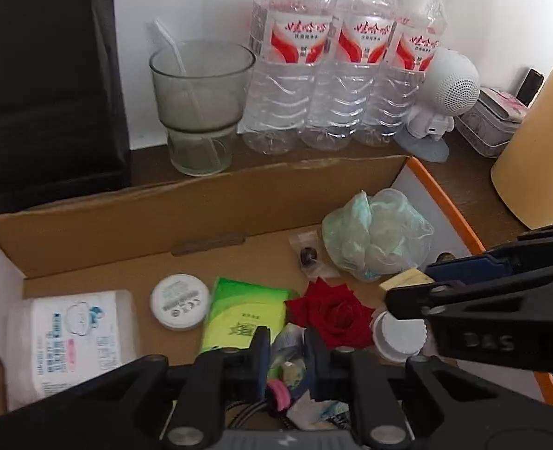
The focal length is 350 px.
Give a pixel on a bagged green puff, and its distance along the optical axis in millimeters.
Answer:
(378, 235), 231 millimeters

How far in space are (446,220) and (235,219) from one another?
15.5 cm

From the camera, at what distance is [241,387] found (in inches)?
3.47

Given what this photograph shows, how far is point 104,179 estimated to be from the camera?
0.715 ft

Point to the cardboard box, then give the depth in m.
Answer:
[216, 212], 0.239 m

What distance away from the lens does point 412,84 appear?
1.045 feet

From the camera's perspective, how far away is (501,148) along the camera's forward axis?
0.402 metres

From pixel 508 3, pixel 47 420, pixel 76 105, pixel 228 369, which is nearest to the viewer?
pixel 47 420

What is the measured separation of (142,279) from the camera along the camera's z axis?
0.234 metres

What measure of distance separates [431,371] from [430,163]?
1.157 feet

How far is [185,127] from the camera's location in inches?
10.40

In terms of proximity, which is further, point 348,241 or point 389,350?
point 348,241

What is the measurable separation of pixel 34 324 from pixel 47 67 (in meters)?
0.144

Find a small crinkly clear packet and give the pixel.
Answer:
[287, 352]

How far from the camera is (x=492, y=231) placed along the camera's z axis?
32.5 cm

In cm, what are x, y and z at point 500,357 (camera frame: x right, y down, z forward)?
(7.4, 4.3, 9.1)

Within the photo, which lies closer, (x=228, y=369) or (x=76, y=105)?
(x=228, y=369)

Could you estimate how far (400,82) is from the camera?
0.312 m

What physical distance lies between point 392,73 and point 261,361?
304 mm

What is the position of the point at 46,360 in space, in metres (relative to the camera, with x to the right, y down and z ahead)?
(-0.125, 0.070, 0.146)
